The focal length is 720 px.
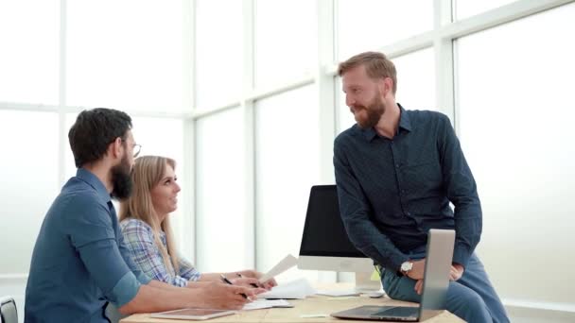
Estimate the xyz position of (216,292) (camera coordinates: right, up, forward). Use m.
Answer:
(-0.24, -0.43, 2.40)

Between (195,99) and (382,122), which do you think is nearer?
(382,122)

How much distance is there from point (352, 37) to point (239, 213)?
2.29 metres

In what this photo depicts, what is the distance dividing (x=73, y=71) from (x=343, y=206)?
4.85 metres

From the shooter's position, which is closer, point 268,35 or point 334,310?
point 334,310

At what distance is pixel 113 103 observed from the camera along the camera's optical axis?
23.4ft

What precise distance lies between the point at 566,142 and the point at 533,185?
295 mm

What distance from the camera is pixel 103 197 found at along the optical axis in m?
2.63

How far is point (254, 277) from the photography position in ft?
11.4

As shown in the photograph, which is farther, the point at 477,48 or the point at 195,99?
the point at 195,99

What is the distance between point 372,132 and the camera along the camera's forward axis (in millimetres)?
2818

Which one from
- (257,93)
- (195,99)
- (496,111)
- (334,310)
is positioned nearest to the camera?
(334,310)

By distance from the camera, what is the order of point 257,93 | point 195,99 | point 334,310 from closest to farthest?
point 334,310
point 257,93
point 195,99

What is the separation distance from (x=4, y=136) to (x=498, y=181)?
4.66 m

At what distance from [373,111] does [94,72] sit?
4.85 meters

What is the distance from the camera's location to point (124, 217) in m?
3.34

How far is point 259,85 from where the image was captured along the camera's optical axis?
20.5ft

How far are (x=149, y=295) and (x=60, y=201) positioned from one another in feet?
1.53

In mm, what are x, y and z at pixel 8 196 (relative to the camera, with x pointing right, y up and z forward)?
(-2561, -325, 6637)

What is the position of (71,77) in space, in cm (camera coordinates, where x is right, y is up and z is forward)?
(-207, 80, 693)

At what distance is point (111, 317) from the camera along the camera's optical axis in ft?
9.49

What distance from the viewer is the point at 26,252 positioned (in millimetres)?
6715

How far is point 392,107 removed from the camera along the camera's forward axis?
9.26ft
